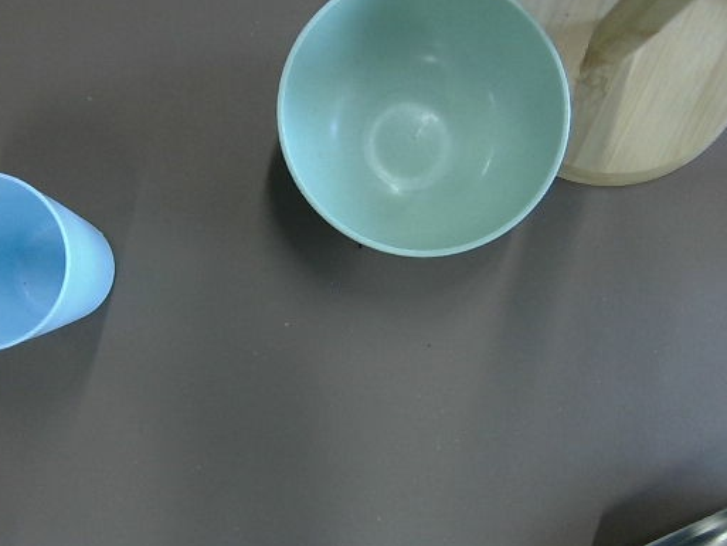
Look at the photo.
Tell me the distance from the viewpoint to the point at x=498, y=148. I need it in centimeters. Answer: 34 cm.
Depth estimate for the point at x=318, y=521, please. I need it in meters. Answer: 0.35 m.
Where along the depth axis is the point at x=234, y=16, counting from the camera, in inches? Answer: 14 in.
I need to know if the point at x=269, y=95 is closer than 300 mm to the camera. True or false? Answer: False.
